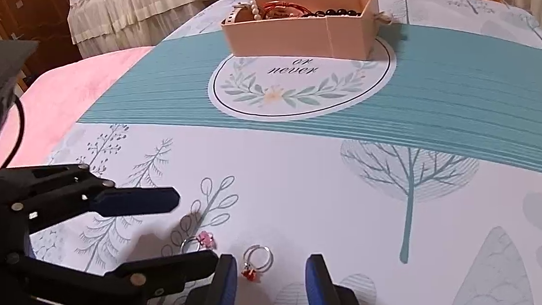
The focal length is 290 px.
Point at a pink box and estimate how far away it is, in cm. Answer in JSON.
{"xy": [331, 36], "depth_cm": 26.5}
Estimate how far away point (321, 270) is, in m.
0.109
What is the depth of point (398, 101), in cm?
22.0
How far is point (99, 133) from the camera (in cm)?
32.6
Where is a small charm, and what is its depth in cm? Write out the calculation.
Position in the image: (251, 272)
Opposite edges: (244, 276), (267, 247)
Span in pixels = sqrt((267 - 244)^2 + (276 - 247)^2) = 37 px
True span ≈ 2.2 cm
Distance from the camera = focal length * true span / span in pixels = 290 * 2.2 / 37 = 17.2 cm
